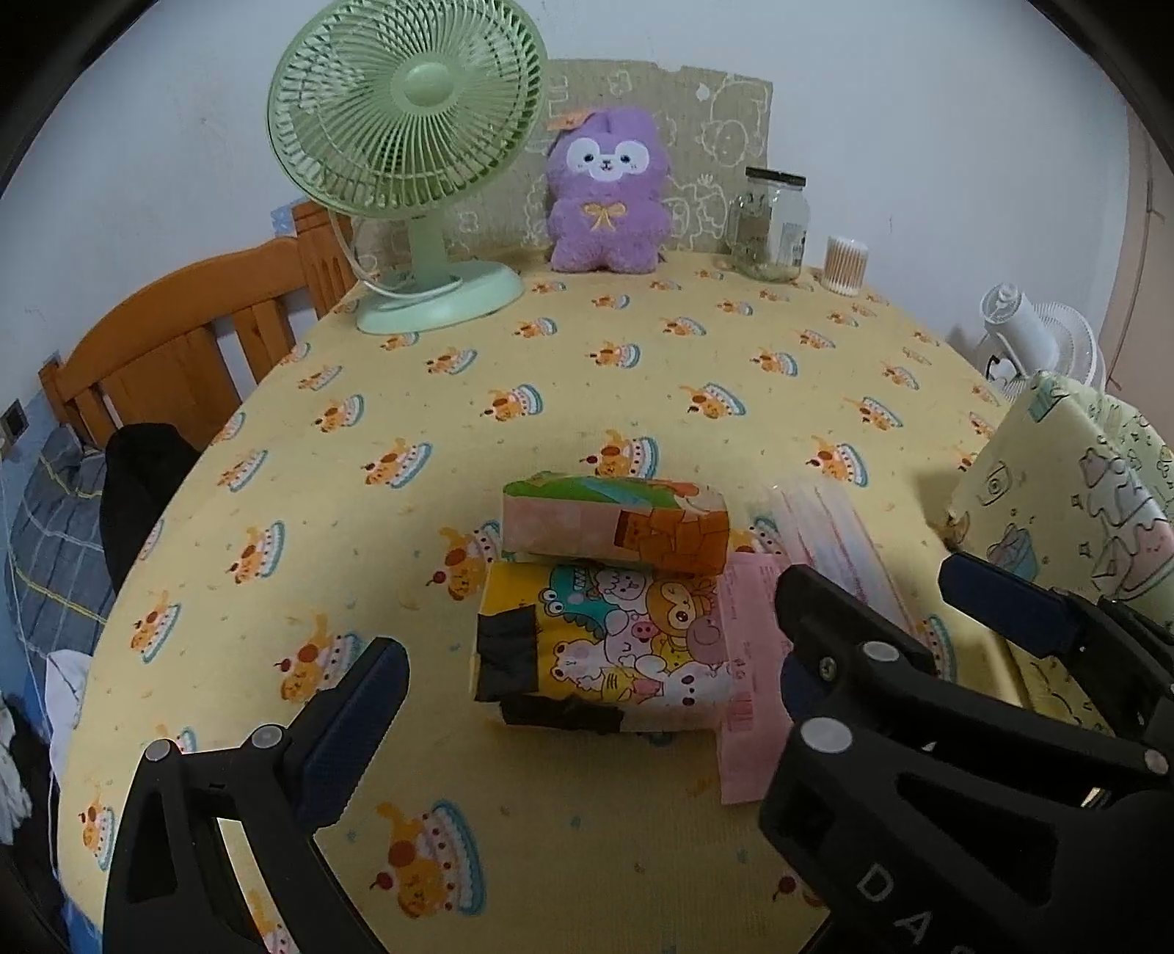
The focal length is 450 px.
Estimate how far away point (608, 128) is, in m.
0.379
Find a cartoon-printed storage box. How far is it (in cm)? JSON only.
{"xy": [662, 525], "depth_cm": 13.3}
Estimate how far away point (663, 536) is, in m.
0.133
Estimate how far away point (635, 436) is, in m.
0.234
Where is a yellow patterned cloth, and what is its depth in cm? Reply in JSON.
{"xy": [344, 508], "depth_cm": 20.0}
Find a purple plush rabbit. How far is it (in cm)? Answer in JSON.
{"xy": [609, 166], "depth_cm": 38.2}
